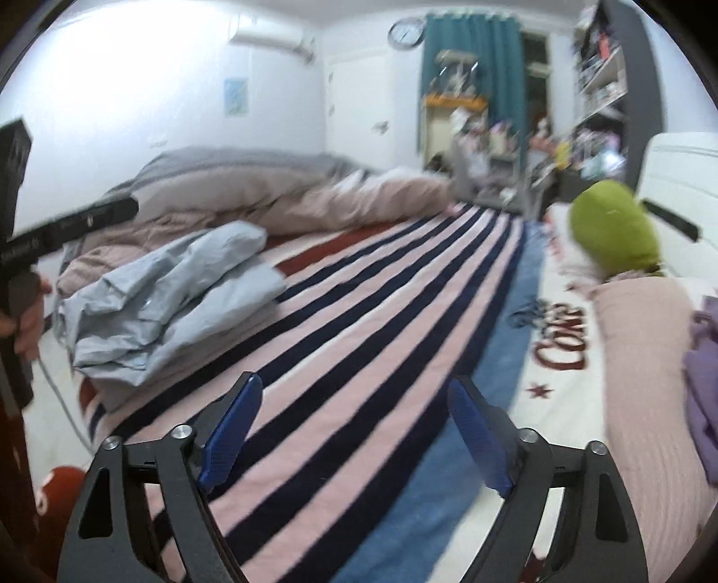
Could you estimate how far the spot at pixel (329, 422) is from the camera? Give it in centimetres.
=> 25.3 cm.
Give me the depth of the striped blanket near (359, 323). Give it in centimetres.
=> 39.2 cm.
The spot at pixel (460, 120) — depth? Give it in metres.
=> 1.995 m.
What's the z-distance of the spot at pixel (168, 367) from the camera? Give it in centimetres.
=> 29.0 cm.
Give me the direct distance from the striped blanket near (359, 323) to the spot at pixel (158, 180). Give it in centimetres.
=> 50.2 cm.
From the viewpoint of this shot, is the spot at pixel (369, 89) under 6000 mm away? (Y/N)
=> Y.
